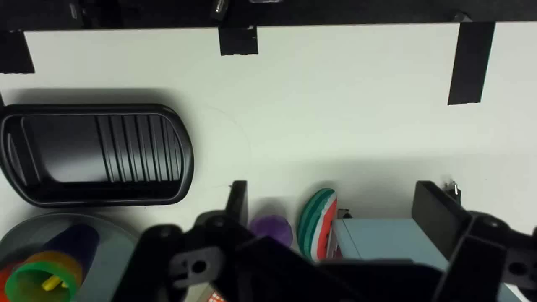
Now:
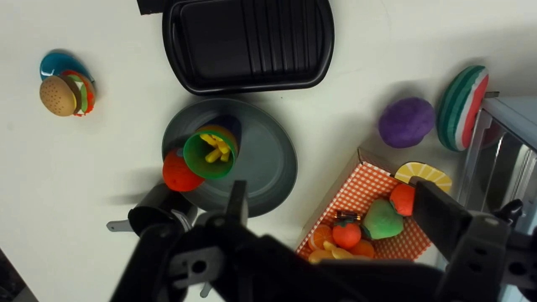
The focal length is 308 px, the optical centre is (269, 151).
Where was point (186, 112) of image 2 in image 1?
[24, 226]
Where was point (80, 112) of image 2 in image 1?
out of view
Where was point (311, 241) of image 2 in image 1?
out of view
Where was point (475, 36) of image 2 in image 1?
[325, 164]
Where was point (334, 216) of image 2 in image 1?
out of view
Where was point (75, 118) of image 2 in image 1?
out of view
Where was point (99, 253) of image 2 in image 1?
out of view
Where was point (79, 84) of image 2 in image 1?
out of view
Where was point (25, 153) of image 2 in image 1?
out of view
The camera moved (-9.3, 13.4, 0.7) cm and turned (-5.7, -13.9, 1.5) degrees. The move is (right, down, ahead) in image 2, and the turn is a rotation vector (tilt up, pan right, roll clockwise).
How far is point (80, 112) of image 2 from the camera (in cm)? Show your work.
In image 1: out of view, so can't triangulate
Estimated depth ≈ 55.1 cm
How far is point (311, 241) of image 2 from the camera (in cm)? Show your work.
In image 1: out of view, so can't triangulate
Estimated depth ≈ 59.7 cm
